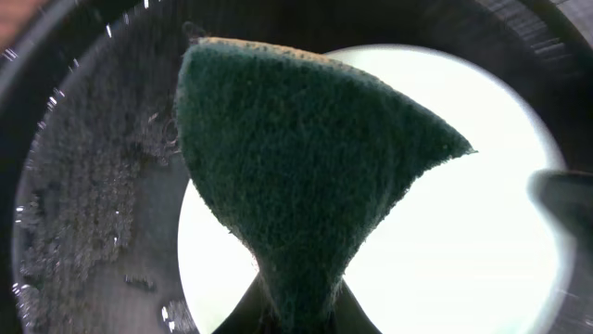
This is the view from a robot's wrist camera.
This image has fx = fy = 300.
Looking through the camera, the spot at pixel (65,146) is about 14.8 centimetres away.
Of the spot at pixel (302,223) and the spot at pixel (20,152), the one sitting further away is the spot at pixel (20,152).
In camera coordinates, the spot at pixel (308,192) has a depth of 6.3 centimetres.
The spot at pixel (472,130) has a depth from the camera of 13.7 centimetres.
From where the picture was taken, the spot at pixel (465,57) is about 15.6 centimetres away.
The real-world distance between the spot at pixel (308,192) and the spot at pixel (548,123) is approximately 16.9 centimetres.
